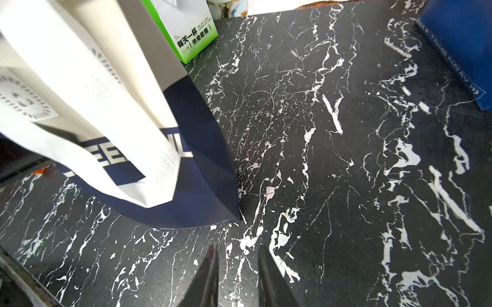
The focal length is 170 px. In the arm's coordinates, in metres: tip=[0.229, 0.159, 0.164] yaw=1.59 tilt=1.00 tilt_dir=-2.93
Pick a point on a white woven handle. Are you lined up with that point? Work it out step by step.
White woven handle: pixel (38, 29)
Where the gripper would land if it went straight down: (272, 256)
Error right in the picture ~ -0.052 m
Error up in the picture ~ 0.066 m
Picture right, in the arm's axes = (cos(yaw), sin(yaw)) = (cos(1.59), sin(1.59)) = (-0.019, 1.000)
Picture up, in the arm's axes = (-sin(yaw), cos(yaw)) = (-1.000, -0.019)
Move = error right * picture right + error up * picture up = -0.052 * (-0.019, 1.000) + 0.066 * (-1.000, -0.019) = (-0.065, -0.053) m
New position = tip + move = (0.229, 0.159) + (-0.065, -0.053) = (0.164, 0.106) m
Length of the move = sqrt((-0.065)**2 + (-0.053)**2) = 0.084 m
Lined up (within 0.02 m)? 0.084 >= 0.02, so no
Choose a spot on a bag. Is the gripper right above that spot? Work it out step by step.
Bag: pixel (146, 152)
Where the gripper would land if it went straight down: (272, 256)
Error right in the picture ~ -0.044 m
Error up in the picture ~ 0.046 m
Picture right, in the arm's axes = (cos(yaw), sin(yaw)) = (cos(1.59), sin(1.59)) = (-0.019, 1.000)
Picture up, in the arm's axes = (-sin(yaw), cos(yaw)) = (-1.000, -0.019)
Move = error right * picture right + error up * picture up = -0.044 * (-0.019, 1.000) + 0.046 * (-1.000, -0.019) = (-0.045, -0.045) m
New position = tip + move = (0.229, 0.159) + (-0.045, -0.045) = (0.184, 0.114) m
Length of the move = sqrt((-0.045)**2 + (-0.045)**2) = 0.064 m
Lined up (within 0.02 m)? 0.064 >= 0.02, so no
